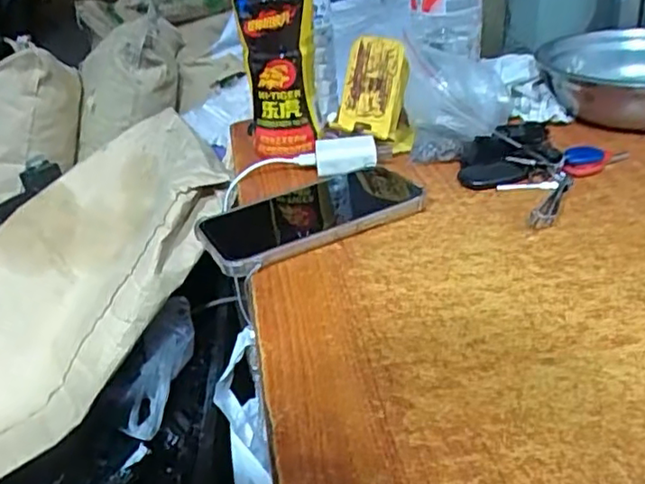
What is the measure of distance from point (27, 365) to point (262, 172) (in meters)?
0.38

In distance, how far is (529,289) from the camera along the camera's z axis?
1.246ft

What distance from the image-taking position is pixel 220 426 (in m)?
0.71

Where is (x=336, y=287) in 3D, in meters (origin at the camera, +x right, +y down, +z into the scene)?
(0.009, 0.029, 0.404)

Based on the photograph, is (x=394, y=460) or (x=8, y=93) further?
(x=8, y=93)

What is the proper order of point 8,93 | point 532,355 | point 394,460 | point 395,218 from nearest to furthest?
1. point 394,460
2. point 532,355
3. point 395,218
4. point 8,93

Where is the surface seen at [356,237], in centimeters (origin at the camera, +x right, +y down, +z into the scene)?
(2.5, -0.4, 45.2)

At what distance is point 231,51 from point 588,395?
119.8 centimetres

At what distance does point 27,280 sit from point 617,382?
26.67 inches

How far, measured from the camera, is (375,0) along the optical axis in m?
1.10

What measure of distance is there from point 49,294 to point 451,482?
0.63 m

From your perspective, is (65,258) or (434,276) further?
(65,258)

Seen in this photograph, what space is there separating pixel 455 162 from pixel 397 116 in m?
0.07

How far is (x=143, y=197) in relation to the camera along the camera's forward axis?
2.623 ft

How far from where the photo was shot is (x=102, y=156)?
849 mm

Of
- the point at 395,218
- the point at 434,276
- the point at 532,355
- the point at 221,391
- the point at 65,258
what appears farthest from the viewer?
the point at 65,258

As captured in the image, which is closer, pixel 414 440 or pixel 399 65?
pixel 414 440

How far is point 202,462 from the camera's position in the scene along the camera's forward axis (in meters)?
0.71

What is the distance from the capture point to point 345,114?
23.52 inches

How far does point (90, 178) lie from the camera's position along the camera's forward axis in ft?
2.76

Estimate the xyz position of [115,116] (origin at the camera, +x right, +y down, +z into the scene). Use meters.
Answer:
(-0.457, -0.277, 1.376)

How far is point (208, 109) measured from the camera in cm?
101.5

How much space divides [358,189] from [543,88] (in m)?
0.23
